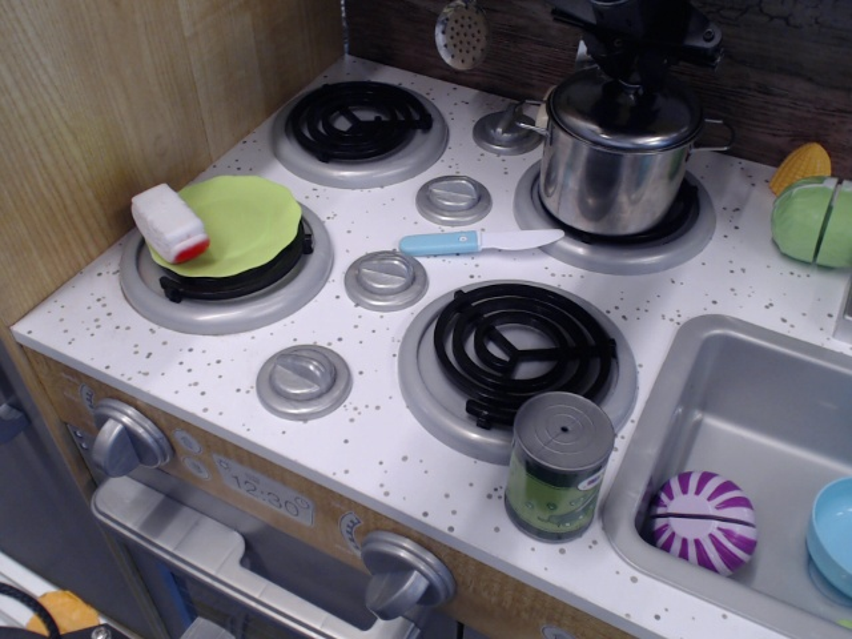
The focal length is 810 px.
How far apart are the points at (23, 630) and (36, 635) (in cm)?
0.5
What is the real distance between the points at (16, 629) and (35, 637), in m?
0.007
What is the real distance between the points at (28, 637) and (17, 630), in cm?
0.5
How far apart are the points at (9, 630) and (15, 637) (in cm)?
0.3
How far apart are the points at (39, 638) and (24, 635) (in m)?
0.005
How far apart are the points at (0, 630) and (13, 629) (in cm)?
0.4
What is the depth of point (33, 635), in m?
0.262
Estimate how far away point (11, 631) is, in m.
0.263
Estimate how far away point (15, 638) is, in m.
0.262
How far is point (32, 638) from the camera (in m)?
0.262
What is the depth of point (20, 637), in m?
0.262
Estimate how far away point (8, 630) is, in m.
0.263
